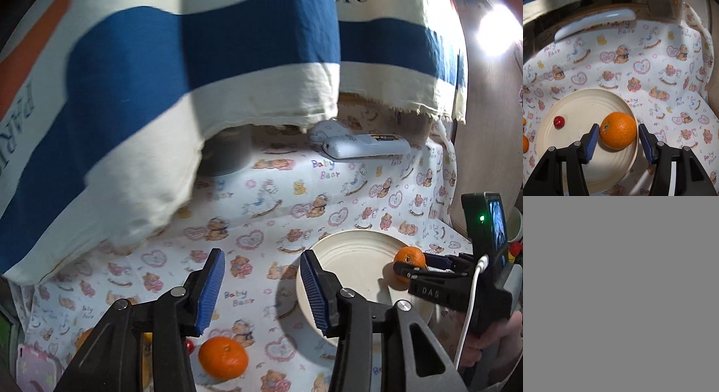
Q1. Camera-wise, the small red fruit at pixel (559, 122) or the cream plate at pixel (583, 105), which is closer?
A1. the small red fruit

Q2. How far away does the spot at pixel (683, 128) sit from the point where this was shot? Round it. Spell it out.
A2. fifteen centimetres

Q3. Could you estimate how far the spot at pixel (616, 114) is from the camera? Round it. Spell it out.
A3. twelve centimetres

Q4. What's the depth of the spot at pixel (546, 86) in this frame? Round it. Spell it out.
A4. seventeen centimetres

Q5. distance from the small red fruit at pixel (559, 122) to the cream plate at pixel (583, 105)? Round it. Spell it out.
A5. six centimetres

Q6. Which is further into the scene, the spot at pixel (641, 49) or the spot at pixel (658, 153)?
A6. the spot at pixel (641, 49)

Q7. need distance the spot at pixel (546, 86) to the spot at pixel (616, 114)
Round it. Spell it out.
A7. nineteen centimetres

